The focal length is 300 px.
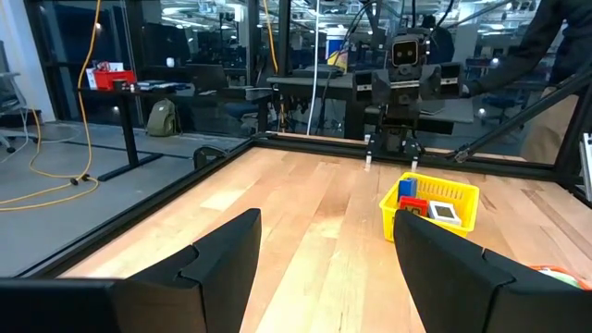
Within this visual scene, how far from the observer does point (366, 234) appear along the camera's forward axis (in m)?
0.442

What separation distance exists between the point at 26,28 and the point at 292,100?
483.6 centimetres

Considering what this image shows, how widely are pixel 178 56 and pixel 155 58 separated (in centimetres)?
37.1

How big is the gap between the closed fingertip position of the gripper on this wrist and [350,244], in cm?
32.3

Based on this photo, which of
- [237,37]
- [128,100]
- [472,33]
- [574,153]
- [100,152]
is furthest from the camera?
[237,37]

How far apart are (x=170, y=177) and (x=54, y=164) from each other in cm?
130.2

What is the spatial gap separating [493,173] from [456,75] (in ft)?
1.005

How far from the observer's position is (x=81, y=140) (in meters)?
3.835

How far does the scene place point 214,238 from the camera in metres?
0.079

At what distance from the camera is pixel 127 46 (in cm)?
413.9

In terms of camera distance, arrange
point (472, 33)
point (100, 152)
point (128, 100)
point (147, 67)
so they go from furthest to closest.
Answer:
point (147, 67)
point (100, 152)
point (472, 33)
point (128, 100)

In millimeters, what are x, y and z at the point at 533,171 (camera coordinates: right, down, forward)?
(536, 5, 677)

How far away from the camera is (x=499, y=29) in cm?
307.8

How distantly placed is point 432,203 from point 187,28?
438.3cm

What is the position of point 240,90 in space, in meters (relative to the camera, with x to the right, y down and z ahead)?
(-0.433, -0.584, 2.206)

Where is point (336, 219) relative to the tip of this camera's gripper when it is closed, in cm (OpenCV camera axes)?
(5.0, 6.1, 37.0)

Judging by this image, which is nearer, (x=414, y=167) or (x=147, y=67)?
(x=414, y=167)

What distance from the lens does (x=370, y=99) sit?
56.6 centimetres

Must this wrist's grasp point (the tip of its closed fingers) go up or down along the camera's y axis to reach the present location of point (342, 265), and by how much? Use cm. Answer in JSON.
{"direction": "down", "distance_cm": 10.1}

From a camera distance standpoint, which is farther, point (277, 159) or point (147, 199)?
point (277, 159)

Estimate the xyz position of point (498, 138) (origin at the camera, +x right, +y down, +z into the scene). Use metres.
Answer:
(0.450, -0.070, 0.671)

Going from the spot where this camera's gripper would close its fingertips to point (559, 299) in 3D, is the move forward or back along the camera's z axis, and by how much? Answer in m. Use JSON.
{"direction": "back", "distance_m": 0.064}

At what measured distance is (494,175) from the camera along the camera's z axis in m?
0.690

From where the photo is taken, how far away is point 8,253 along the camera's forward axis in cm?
173.4

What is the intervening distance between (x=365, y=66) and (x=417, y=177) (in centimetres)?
111.2

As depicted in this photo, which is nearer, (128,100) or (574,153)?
(574,153)

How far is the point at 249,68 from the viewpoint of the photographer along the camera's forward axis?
371.1 cm
